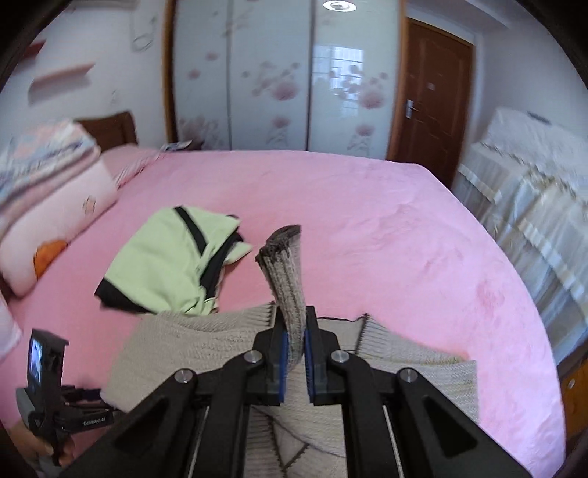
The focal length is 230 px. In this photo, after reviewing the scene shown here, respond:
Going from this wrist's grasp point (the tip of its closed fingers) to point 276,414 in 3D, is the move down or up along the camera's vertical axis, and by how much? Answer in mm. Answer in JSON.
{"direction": "down", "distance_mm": 163}

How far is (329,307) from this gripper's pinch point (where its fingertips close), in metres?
0.259

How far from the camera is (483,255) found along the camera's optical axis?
480 millimetres

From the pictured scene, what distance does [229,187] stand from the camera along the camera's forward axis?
0.784m

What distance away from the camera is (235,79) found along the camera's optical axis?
1.423 metres

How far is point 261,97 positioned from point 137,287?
1791 mm

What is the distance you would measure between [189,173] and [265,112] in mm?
1077

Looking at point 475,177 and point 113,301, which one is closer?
point 113,301

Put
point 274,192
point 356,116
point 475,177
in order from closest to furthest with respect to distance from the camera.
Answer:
point 274,192 → point 475,177 → point 356,116

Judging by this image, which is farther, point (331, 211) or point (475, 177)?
point (475, 177)

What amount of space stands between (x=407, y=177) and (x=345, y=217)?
1.883 feet

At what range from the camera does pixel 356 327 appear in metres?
0.329

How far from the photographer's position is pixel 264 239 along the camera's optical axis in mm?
528

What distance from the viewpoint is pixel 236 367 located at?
2.66 inches

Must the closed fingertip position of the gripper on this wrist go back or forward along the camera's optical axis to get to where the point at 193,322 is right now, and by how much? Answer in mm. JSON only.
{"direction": "forward", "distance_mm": 183}

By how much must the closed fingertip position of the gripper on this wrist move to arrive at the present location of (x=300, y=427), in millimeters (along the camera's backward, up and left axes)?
(-85, -176, -5)

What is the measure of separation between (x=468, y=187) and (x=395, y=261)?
1379 mm

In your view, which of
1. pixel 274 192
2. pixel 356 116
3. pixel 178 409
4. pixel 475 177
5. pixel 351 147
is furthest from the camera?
pixel 351 147

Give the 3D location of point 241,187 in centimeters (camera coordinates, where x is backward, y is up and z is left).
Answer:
(-77.9, 24.0, 19.6)

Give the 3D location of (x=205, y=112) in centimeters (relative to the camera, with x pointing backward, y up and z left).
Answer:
(-163.0, 128.4, 81.0)

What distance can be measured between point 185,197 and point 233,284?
19.55 inches

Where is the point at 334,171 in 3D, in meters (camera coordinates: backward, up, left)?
(-0.931, 0.359, -0.172)

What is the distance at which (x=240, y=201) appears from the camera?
2.261ft

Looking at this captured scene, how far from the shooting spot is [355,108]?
4.868 ft

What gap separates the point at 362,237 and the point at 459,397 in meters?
0.421

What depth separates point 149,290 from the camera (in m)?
0.346

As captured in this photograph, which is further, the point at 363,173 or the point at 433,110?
the point at 433,110
